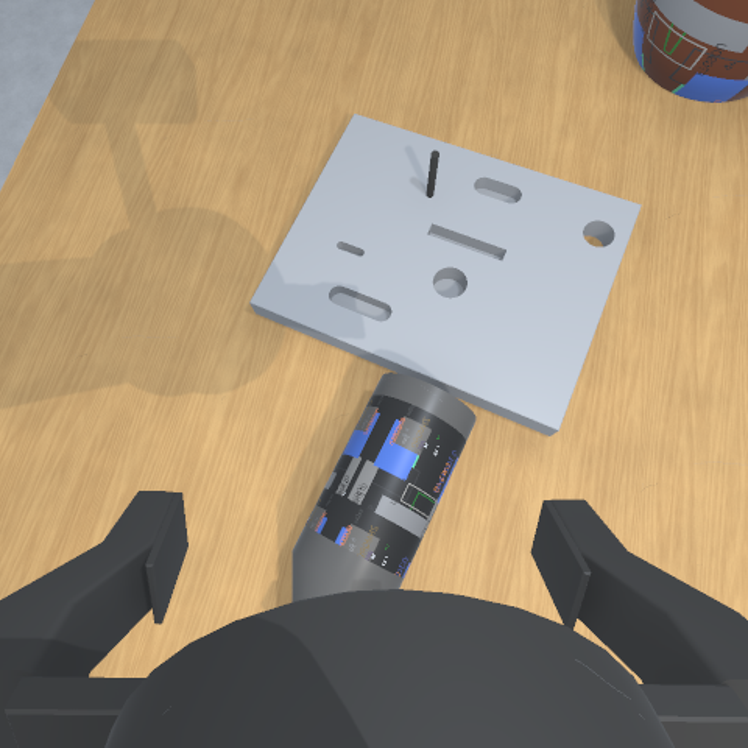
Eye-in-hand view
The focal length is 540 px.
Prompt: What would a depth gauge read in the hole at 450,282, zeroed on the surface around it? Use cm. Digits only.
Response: 1.7

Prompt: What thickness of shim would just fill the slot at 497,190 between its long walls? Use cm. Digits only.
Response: 1.5

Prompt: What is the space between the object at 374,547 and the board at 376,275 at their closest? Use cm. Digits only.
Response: 1.6

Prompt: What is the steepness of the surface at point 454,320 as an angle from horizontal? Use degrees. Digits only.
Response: 0

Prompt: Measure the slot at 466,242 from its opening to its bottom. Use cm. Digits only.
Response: 1.2

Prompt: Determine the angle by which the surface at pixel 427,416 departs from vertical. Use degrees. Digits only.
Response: 80

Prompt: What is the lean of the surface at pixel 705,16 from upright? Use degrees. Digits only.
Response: 2

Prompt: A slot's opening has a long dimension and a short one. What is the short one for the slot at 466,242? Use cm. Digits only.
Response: 0.9

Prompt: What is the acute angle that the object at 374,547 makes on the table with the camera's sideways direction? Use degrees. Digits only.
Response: 64

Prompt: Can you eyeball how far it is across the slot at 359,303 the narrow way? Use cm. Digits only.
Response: 1.4

